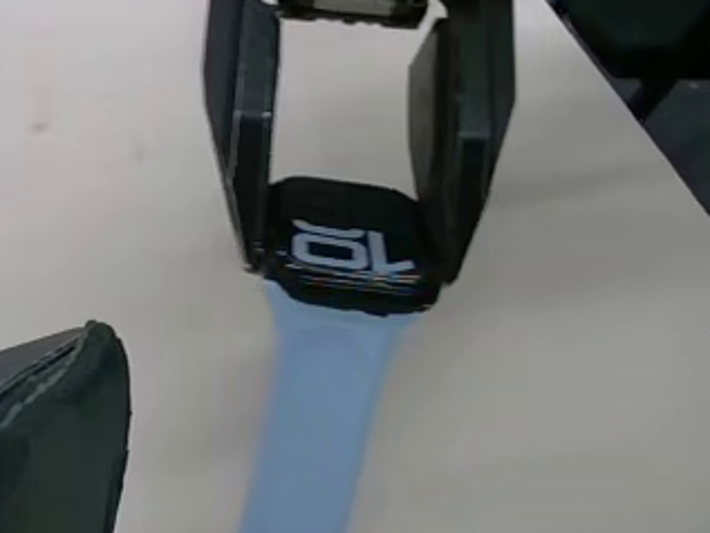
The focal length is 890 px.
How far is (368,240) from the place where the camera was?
0.166m

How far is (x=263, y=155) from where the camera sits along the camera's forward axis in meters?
0.159

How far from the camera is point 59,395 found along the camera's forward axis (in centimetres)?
7.5

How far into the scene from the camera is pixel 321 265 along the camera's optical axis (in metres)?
0.158

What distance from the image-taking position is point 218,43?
0.547 feet

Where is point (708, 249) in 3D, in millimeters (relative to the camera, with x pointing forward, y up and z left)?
(311, 6, -124)

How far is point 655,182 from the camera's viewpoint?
1.113 ft

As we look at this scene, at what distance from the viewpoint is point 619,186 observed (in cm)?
33.7

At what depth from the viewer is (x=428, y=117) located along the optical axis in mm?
187

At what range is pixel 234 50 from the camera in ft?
0.534

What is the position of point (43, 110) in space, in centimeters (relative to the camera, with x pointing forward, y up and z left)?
(39.4, 6.9, 13.8)
